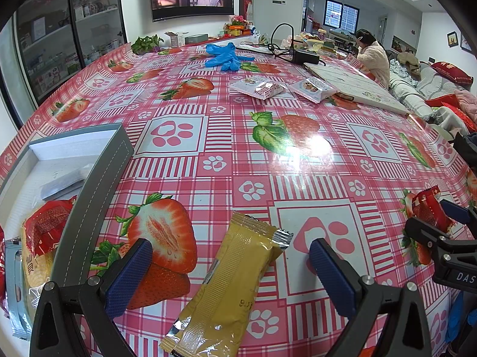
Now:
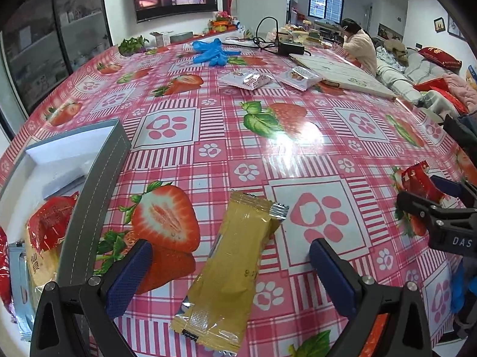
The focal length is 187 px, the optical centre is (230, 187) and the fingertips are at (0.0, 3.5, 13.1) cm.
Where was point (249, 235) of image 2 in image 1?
[247, 262]
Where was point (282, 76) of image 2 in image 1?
[295, 86]
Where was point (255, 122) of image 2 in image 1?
[265, 134]
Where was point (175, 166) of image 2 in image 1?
[177, 178]
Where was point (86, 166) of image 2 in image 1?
[85, 170]
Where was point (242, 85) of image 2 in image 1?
[254, 94]
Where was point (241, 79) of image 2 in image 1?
[253, 87]
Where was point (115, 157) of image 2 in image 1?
[116, 163]
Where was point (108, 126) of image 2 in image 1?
[110, 129]
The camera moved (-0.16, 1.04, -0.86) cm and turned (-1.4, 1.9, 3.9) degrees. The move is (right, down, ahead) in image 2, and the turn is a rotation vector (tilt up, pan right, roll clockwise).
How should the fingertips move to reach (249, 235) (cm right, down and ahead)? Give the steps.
Same point in image 1: (247, 262)
Lens distortion: too large to triangulate
Depth ≈ 10.2 cm
Right of the camera = (x − centre x) × depth / focal length = (249 − 230) × 10.2 / 187 = 1.0 cm
Down from the camera = (y − centre y) × depth / focal length = (235 − 187) × 10.2 / 187 = 2.6 cm
From the fingertips = (right, down, depth) − fingertips = (1.0, 2.6, 10.2) − (0.0, 3.5, 13.1) = (1.0, -0.9, -2.9) cm
Between the fingers? maybe
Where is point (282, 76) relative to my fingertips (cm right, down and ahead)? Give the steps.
Same point in image 1: (295, 86)
Lens distortion: too large to triangulate
Depth ≈ 25.4 cm
Right of the camera ≈ 8.4 cm
Down from the camera ≈ -18.0 cm
From the fingertips = (right, down, depth) − fingertips = (8.4, -18.0, 25.4) − (0.0, 3.5, 13.1) = (8.4, -21.5, 12.3) cm
Between the fingers? no
